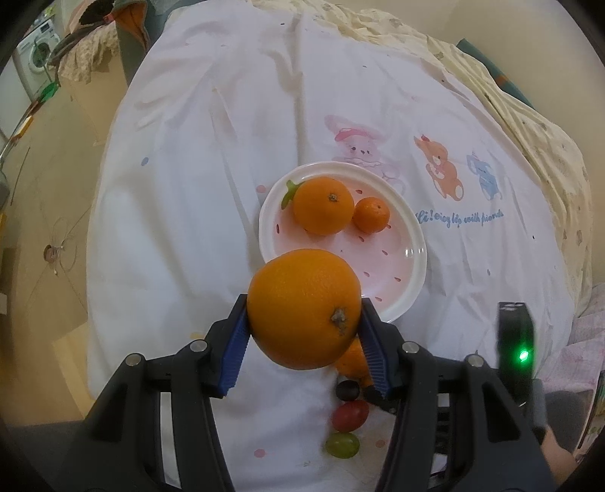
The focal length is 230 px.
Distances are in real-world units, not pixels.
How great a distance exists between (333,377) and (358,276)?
11.4 centimetres

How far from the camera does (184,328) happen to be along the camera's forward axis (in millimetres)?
170

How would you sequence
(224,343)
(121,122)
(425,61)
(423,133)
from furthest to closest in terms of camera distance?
1. (425,61)
2. (423,133)
3. (121,122)
4. (224,343)

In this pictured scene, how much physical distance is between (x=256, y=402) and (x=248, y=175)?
232mm

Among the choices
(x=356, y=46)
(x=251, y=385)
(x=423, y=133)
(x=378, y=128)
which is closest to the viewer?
(x=251, y=385)

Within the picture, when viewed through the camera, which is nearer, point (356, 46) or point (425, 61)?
point (356, 46)

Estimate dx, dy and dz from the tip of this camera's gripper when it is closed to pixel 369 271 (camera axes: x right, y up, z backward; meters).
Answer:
(0.076, 0.002, -0.130)

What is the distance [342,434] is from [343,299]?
0.569ft

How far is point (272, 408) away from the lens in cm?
17.2

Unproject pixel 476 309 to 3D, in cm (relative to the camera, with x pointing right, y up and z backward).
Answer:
(26.3, -10.0, -27.3)

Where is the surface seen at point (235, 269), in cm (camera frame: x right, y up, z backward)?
(-6.4, -2.5, -21.1)

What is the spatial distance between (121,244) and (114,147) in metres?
0.15

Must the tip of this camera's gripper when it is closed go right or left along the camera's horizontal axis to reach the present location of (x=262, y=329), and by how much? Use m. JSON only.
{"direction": "left", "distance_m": 0.018}

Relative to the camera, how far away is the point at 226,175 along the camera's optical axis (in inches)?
9.41

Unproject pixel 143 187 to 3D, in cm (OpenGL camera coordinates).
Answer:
(-16.1, 5.6, -18.9)

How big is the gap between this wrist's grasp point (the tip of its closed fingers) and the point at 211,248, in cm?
12.0

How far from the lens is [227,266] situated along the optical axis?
20.9 cm

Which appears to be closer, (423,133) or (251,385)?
(251,385)

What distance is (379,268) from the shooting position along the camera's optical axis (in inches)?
10.45

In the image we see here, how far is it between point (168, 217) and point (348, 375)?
8.79 inches

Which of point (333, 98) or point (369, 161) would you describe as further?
point (333, 98)

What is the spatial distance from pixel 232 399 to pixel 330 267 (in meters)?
0.16

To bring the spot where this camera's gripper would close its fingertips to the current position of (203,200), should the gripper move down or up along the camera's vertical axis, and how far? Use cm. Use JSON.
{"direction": "up", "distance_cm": 7.9}

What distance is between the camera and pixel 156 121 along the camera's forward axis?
21.2 centimetres

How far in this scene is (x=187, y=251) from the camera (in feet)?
0.63

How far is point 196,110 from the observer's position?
25.2cm

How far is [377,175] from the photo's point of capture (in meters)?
0.31
